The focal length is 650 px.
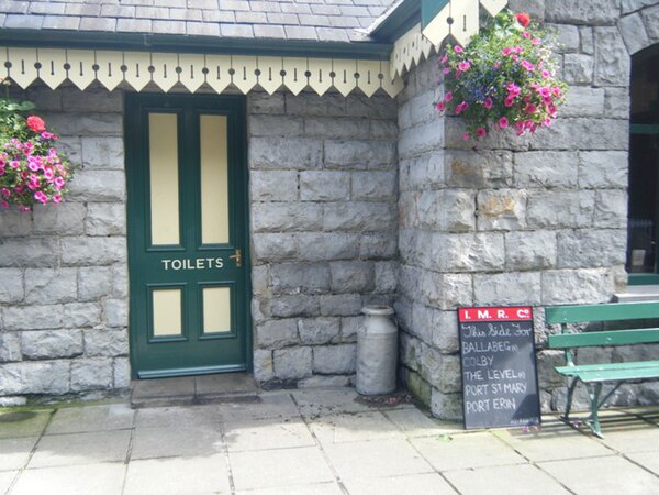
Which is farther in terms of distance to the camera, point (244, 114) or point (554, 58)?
point (244, 114)

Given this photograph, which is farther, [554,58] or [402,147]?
[402,147]

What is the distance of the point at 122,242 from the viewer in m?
5.35

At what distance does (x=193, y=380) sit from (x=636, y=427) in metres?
3.58

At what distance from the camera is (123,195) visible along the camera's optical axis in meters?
5.34

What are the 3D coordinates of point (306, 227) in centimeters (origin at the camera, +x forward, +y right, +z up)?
(563, -19, 18)

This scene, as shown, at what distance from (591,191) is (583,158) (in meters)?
0.26

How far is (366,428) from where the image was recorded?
4.78 meters

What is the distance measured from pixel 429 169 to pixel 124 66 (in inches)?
96.6

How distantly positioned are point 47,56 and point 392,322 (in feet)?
11.2

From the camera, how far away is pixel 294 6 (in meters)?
5.59

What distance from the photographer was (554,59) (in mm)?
4633

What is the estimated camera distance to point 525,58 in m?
4.38

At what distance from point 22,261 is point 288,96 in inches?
100

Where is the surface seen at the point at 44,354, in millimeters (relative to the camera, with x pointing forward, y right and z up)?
(5246, -2298, -863)

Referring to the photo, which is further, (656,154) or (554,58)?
(656,154)

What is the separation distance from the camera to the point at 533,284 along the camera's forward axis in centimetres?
495

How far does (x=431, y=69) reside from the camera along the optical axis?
16.3 ft

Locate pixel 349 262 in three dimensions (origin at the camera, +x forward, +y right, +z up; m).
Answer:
(5.74, 0.18, -0.13)

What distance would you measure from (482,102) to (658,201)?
7.65ft

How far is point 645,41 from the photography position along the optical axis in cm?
503
